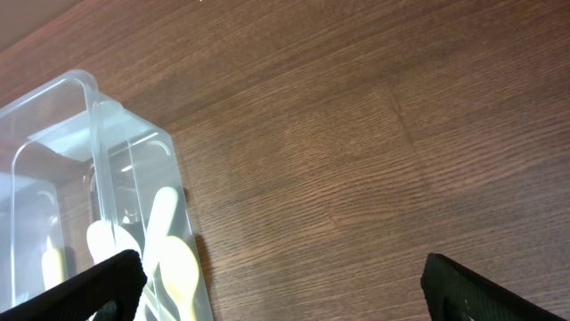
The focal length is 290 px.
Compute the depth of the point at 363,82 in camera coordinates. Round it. 24 centimetres
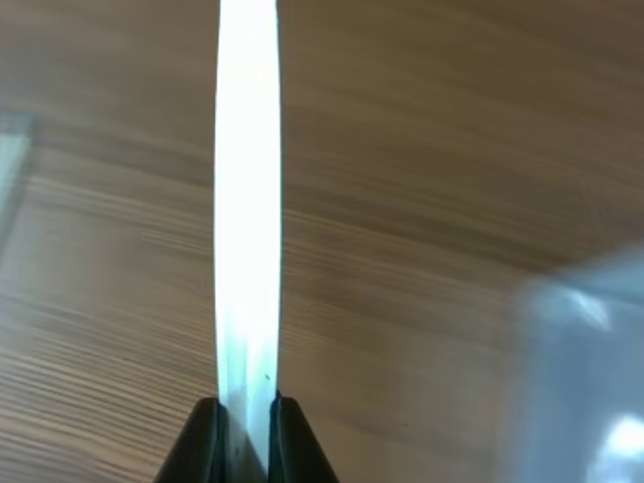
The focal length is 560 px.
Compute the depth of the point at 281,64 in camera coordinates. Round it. 28 centimetres
